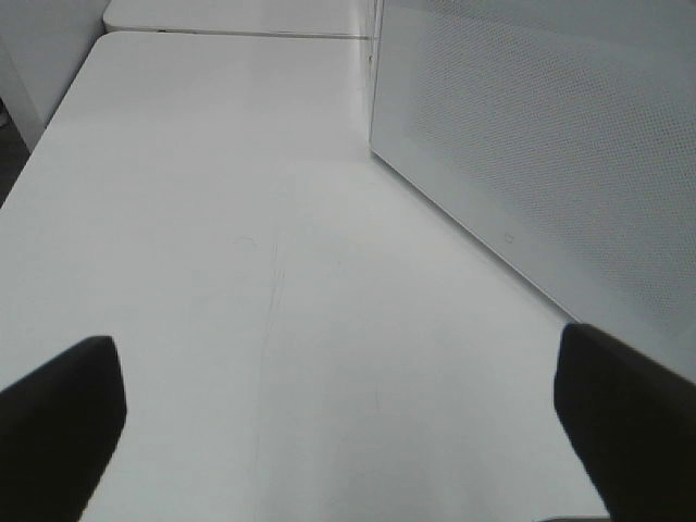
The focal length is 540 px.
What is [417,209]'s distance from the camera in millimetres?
494

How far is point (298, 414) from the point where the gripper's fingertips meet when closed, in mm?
258

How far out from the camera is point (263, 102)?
0.600 m

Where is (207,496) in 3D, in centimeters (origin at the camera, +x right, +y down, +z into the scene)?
(-8.4, 15.6, 32.7)

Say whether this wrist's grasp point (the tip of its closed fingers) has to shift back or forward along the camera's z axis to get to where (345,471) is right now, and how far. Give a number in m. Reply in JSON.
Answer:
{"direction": "forward", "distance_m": 0.217}

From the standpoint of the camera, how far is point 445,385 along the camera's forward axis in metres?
0.379

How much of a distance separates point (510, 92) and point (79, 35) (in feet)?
1.785

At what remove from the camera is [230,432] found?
1.160 ft

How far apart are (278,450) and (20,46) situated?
1.536ft

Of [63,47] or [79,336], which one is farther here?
[63,47]

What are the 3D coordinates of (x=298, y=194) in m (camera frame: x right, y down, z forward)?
(-0.045, -0.041, 0.505)

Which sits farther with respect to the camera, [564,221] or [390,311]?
[390,311]

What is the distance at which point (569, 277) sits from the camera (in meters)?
0.400

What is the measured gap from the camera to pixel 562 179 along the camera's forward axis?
36.5 cm

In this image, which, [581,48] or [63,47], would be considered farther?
[63,47]

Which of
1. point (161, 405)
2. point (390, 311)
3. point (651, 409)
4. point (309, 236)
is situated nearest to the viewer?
point (651, 409)

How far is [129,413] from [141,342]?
5.5 cm

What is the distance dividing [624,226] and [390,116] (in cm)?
23.3

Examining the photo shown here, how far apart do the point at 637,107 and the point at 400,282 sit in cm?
21.0

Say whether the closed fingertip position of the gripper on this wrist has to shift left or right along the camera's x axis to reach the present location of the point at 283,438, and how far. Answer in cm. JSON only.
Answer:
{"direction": "left", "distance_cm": 4.1}

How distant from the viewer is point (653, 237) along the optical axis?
0.326m

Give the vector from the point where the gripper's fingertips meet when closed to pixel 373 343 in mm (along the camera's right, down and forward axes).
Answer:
(21, 47, 279)

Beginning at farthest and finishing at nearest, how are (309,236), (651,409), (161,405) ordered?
(309,236), (161,405), (651,409)

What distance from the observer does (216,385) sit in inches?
14.76

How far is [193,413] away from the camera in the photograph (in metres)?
0.361

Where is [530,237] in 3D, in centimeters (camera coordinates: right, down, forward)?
(14.2, 0.0, 41.6)

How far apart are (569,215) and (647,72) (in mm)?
111
